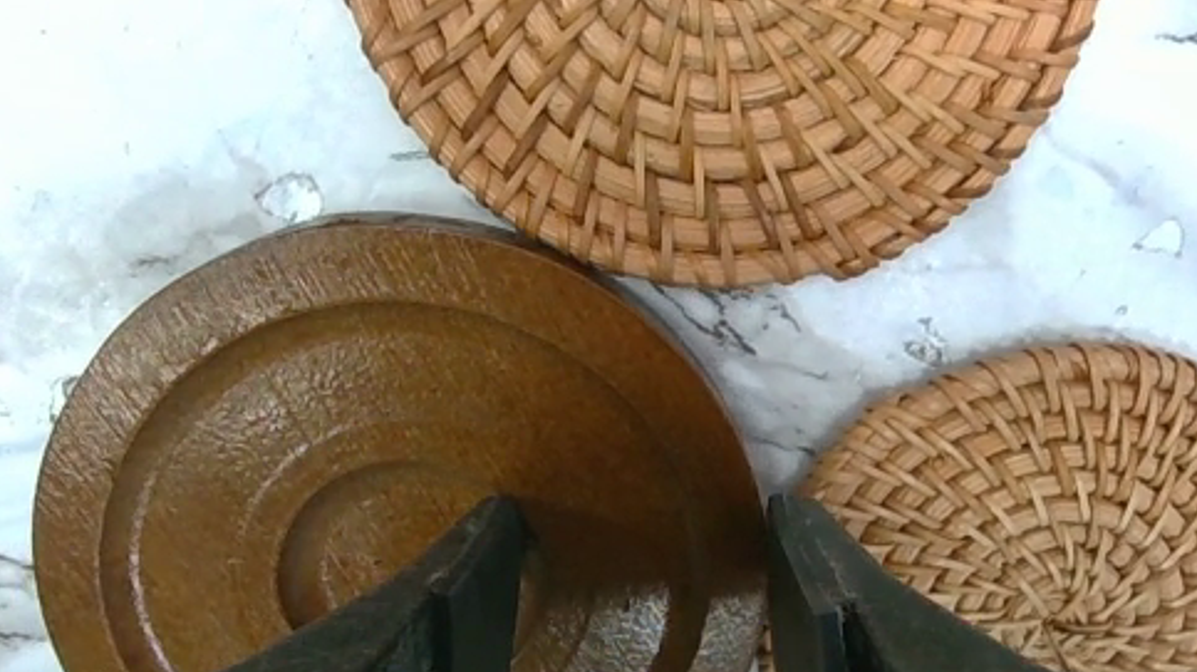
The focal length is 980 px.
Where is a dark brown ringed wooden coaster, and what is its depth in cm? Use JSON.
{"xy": [266, 512], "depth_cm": 14.5}
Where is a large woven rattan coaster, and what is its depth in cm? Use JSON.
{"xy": [722, 16], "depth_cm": 13.4}
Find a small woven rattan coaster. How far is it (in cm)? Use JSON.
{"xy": [1056, 512], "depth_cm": 15.9}
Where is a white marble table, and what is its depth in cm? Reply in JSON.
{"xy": [40, 90], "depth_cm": 13.3}
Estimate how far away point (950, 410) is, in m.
0.154
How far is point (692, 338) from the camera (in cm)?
15.1
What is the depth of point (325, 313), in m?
0.136
